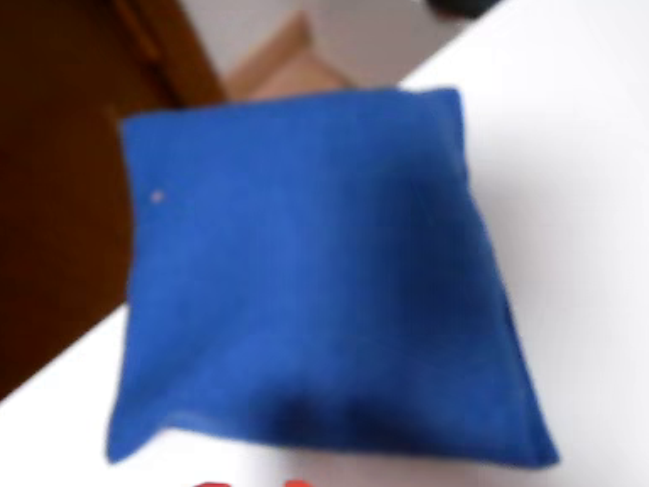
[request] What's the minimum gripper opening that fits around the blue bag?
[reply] 9.2 cm
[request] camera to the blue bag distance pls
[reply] 14.4 cm
